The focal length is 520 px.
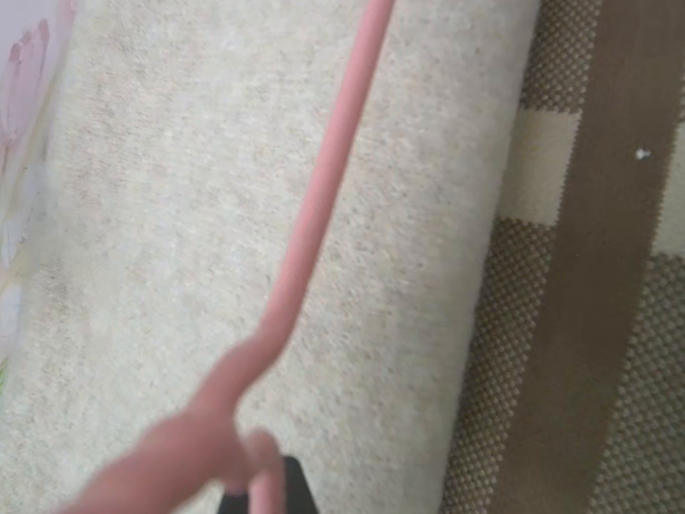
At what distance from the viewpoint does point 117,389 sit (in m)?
0.187

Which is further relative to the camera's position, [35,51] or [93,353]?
[35,51]

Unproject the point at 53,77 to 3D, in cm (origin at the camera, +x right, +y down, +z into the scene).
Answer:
(-22.6, -13.0, 36.1)

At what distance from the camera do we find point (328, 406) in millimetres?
138

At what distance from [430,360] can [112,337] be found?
0.403ft

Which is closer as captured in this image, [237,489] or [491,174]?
[237,489]

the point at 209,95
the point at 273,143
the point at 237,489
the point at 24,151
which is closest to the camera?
the point at 237,489

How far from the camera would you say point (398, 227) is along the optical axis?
13.3cm

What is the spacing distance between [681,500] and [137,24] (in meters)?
0.217

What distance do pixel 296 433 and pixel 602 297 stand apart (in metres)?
0.087

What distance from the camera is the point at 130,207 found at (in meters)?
0.189

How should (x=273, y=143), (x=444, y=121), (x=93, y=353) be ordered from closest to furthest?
(x=444, y=121), (x=273, y=143), (x=93, y=353)

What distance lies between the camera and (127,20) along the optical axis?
191 millimetres

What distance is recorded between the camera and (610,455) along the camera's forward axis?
14.9 cm

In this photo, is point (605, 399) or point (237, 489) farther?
point (605, 399)

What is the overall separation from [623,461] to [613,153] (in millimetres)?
74

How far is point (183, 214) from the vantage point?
0.174m

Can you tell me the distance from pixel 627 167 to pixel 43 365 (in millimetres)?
221

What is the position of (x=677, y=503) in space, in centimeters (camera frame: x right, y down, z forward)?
(7.6, 5.2, 14.2)

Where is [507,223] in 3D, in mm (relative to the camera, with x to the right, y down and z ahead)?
(48, -10, 163)

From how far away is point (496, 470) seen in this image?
0.163m

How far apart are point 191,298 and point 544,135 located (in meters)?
0.119

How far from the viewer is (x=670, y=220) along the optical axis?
145 mm
